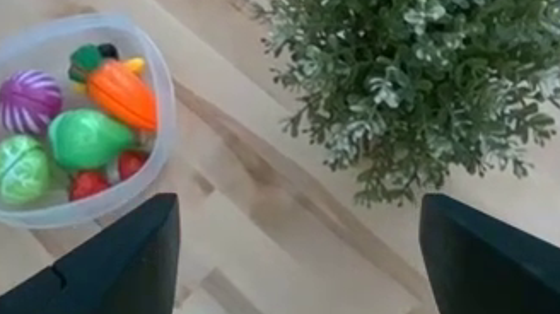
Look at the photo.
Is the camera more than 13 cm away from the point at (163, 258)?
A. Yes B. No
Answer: B. No
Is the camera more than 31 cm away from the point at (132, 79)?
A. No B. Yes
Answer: B. Yes
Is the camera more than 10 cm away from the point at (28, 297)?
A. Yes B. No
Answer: B. No
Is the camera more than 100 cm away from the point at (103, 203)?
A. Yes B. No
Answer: B. No
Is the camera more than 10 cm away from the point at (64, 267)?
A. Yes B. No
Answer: B. No
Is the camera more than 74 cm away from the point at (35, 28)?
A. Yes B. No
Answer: B. No
